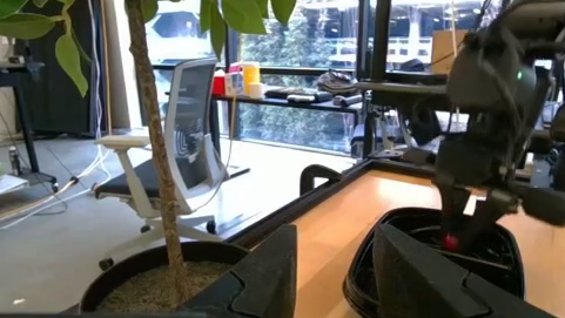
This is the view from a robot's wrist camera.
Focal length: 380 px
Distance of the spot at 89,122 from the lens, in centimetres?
427.8 centimetres
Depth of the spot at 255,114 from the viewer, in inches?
152.3 inches
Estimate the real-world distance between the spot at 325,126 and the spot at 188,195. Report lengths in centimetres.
198.7 centimetres
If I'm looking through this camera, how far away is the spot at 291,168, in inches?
137.6 inches
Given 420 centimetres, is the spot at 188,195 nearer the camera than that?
yep
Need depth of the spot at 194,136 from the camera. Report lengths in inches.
77.4 inches
